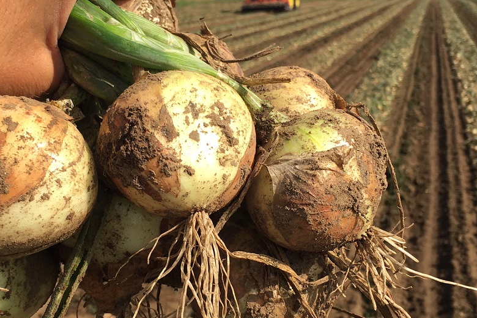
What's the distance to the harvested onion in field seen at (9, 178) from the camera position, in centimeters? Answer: 25.2 centimeters
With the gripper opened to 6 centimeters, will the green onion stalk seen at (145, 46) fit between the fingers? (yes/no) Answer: Yes
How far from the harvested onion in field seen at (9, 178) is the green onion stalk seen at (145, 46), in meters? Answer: 0.095 meters
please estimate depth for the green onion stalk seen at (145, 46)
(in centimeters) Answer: 29.0 centimeters
